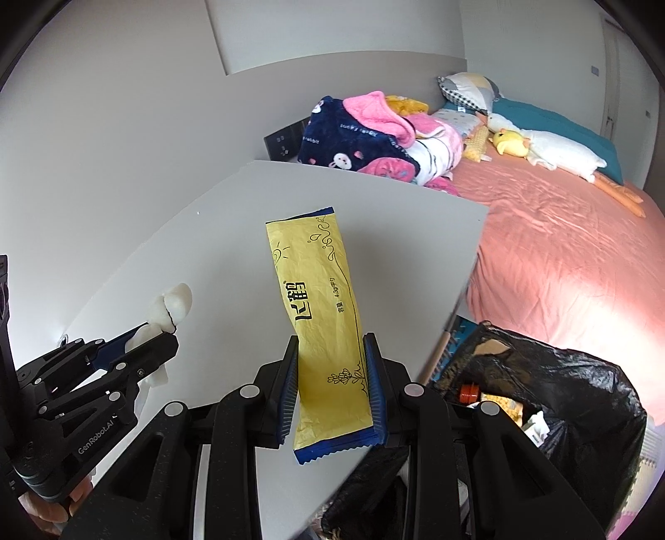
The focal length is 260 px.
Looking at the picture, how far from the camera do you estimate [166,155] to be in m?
0.361

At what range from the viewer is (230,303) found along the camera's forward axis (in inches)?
9.93

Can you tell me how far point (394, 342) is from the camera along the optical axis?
7.75 inches

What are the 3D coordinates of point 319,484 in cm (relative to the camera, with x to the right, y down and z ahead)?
(-0.9, 14.1, 13.3)

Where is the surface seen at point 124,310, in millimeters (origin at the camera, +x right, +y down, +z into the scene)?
(-304, 44, 279)

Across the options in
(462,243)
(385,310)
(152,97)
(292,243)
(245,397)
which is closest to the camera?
(245,397)

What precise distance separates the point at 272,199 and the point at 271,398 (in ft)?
1.143

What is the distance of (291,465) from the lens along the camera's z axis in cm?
14.5

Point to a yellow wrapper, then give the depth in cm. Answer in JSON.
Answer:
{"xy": [320, 299], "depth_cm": 12.1}

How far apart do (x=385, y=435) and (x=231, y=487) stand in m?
0.047

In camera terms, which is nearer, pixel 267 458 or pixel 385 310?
pixel 267 458

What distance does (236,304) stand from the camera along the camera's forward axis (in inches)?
9.82

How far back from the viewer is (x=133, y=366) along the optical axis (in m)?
0.103

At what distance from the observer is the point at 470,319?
2.676 ft

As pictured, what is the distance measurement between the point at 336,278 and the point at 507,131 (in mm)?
1417

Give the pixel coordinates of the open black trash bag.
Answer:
[582, 394]

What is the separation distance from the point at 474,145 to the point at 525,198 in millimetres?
409

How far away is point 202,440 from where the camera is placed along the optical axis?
6.2 centimetres

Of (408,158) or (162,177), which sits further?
(408,158)
